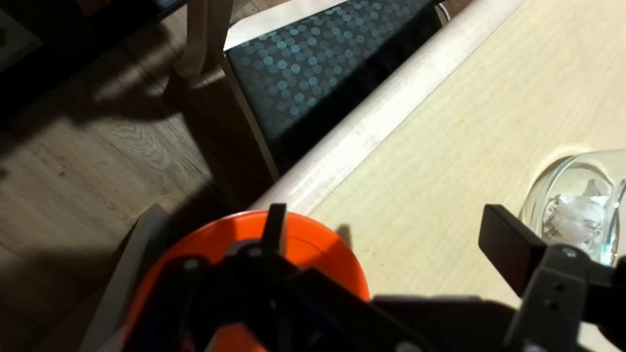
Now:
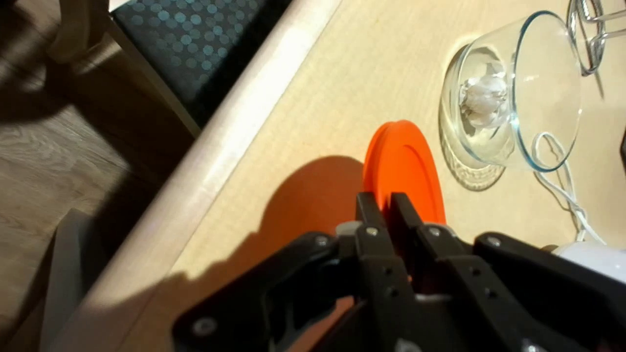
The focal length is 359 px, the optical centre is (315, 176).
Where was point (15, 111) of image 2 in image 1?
[136, 110]
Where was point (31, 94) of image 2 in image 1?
[151, 98]
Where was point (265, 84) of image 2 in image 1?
[325, 171]
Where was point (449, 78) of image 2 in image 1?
[536, 190]
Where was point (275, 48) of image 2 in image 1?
[344, 136]
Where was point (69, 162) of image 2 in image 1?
[164, 162]
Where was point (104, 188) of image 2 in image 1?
[186, 192]
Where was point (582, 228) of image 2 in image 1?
out of view
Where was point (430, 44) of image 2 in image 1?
[521, 151]
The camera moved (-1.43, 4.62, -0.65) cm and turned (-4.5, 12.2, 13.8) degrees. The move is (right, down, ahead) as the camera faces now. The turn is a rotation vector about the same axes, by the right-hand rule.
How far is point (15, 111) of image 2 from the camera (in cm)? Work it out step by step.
In image 1: (136, 110)
Lens distortion: small
Corrected for the turn = (136, 110) rotated by (4.5, -12.2, -13.8) degrees = (7, 131)
Disparity in y = 131 − 111 = 20 px
Pixels from centre = 131 − 176 = -45 px
Depth = (focal length × move down − pixels from centre × move ahead) ÷ disparity = (359 × 4.62 − (-45) × (-0.65)) ÷ 20 = (1658.58 − 29.25) ÷ 20 = 1629.33 ÷ 20 = 81.5 cm
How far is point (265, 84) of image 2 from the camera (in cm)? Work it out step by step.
In image 1: (325, 171)
Lens distortion: small
Corrected for the turn = (325, 171) rotated by (4.5, -12.2, -13.8) degrees = (243, 150)
Disparity in y = 150 − 84 = 66 px
Pixels from centre = 150 − 176 = -26 px
Depth = (focal length × move down − pixels from centre × move ahead) ÷ disparity = (359 × 4.62 − (-26) × (-0.65)) ÷ 66 = (1658.58 − 16.9) ÷ 66 = 1641.68 ÷ 66 = 24.9 cm
